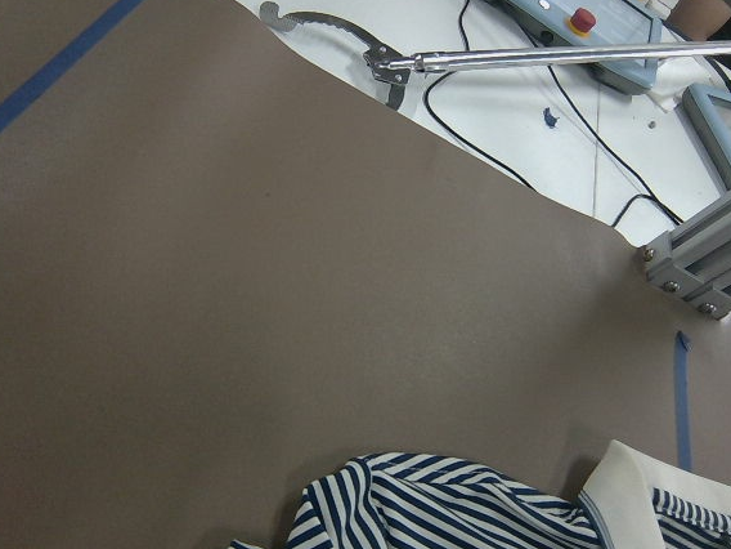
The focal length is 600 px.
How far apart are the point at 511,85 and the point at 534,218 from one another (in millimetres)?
334

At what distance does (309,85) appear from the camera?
37.2cm

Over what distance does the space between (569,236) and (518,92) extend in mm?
330

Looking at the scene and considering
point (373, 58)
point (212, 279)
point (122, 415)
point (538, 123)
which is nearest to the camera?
point (122, 415)

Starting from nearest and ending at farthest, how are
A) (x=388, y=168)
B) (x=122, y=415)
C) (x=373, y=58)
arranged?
(x=122, y=415) → (x=388, y=168) → (x=373, y=58)

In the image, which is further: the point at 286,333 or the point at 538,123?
the point at 538,123

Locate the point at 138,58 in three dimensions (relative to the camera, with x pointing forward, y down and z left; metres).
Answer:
(0.326, -0.117, 0.123)

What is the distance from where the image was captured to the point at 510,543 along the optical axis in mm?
268

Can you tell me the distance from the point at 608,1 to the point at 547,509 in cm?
76.6

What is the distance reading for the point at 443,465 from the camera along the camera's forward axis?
0.274m

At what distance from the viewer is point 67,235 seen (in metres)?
0.260

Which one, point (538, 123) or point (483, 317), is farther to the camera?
point (538, 123)

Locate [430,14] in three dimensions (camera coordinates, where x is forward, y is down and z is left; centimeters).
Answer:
(68.1, -29.6, -7.4)

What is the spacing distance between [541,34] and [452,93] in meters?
0.207

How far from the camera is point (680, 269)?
38.7 centimetres

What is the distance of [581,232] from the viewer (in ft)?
1.326

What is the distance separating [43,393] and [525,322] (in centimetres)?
24.5

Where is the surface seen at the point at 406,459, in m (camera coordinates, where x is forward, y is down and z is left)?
(0.269, 0.083, -0.018)

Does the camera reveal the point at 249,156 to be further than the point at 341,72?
No

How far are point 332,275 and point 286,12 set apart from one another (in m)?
0.374

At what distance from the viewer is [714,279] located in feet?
1.269

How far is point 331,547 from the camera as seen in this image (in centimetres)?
22.8

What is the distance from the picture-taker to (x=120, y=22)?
33.5 centimetres
